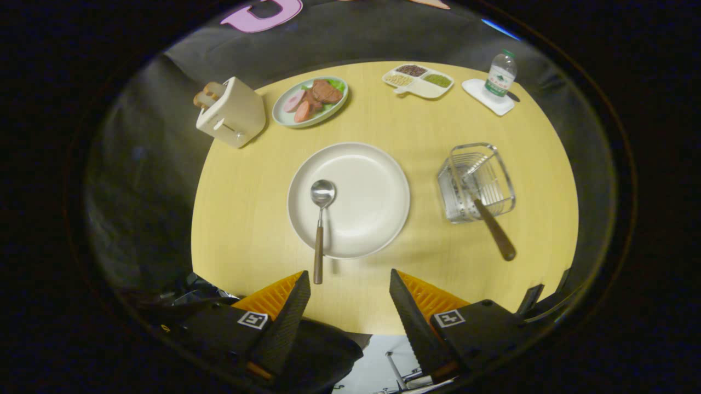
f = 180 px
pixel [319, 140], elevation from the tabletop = 0.0 cm
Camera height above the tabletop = 28.7 cm
